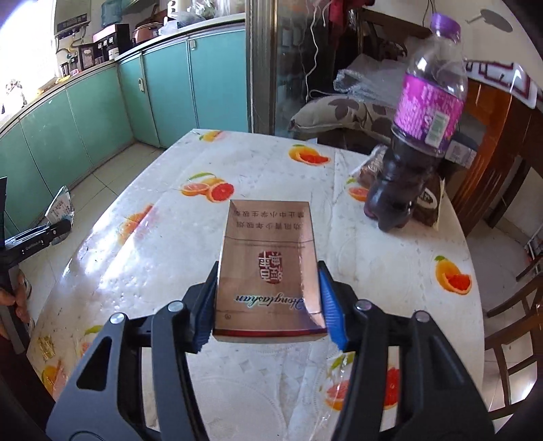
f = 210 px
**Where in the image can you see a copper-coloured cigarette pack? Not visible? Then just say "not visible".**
(267, 267)

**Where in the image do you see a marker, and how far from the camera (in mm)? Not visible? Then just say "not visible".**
not visible

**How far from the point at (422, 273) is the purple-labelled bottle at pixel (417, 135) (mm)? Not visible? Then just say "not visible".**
about 150 mm

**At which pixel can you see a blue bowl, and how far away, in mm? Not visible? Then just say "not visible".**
not visible

